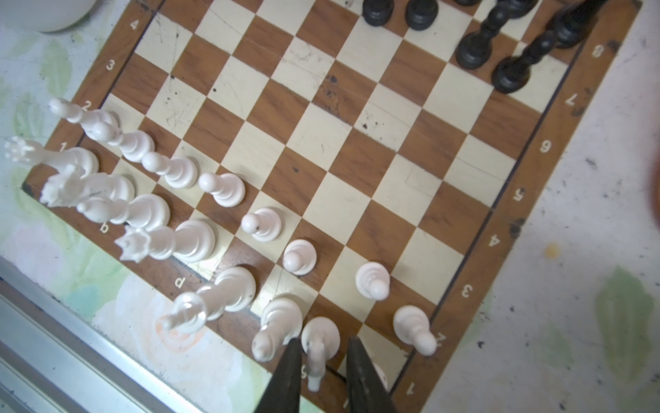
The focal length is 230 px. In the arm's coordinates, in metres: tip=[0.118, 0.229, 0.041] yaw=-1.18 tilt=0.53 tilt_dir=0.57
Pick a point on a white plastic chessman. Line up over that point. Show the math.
White plastic chessman: at (283, 314)
Spot straight below the gripper: (321, 350)
Offset right in the picture ≈ -0.019 m
Offset up in the picture ≈ 0.010 m
Picture right, in the arm's axes = (cos(yaw), sin(yaw)) = (cos(-1.18), sin(-1.18)) = (0.381, -0.925)
Picture up, in the arm's axes = (-sin(yaw), cos(yaw)) = (0.925, 0.381)
Move = offset right · picture right + offset up · picture up = -0.019 · (0.381, -0.925) + 0.010 · (0.925, 0.381) = (0.002, 0.021) m
Goal = tip + move = (0.118, 0.229) + (0.002, 0.021) = (0.120, 0.250) m
Distance to move = √(0.002² + 0.021²) = 0.021 m
Lined up to begin with (within 0.02 m)? 0.021 ≥ 0.02, so no
